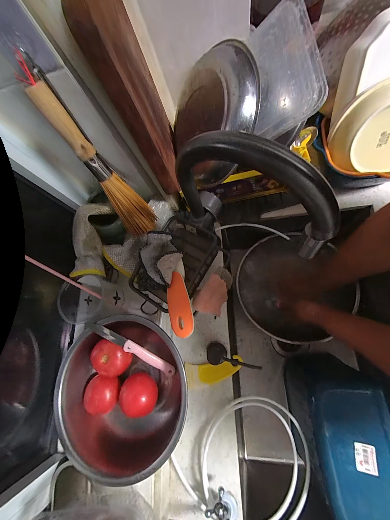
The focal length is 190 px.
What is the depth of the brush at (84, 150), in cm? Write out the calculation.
Edge pixels: (14, 53), (148, 232)
Physical size across the view: about 36.1 cm
Apparent size = sqrt((148 - 14)^2 + (232 - 53)^2) = 224 px
Distance = focal length * physical size / apparent size = 190 * 36.1 / 224 = 30.6 cm
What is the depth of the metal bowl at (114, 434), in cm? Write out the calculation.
Edge pixels: (121, 314), (120, 486)
Physical size across the view: about 33.4 cm
Apparent size = sqrt((121 - 120)^2 + (486 - 314)^2) = 172 px
Distance = focal length * physical size / apparent size = 190 * 33.4 / 172 = 36.9 cm
